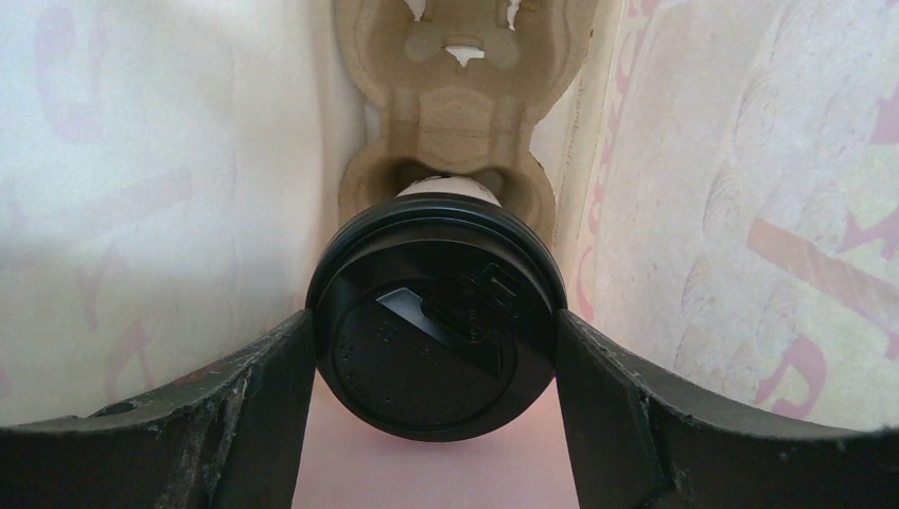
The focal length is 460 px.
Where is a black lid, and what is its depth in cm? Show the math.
Location: (435, 299)
Endpoints: (309, 293), (555, 339)
Size in the image = √((555 − 309)² + (339 − 293)²) = 250 px
True size ≈ 7.4 cm
Depth = focal length × true size / size in the image = 460 × 7.4 / 250 = 13.6 cm
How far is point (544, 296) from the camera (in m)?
0.131
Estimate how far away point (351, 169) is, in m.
0.231
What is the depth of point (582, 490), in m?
0.116
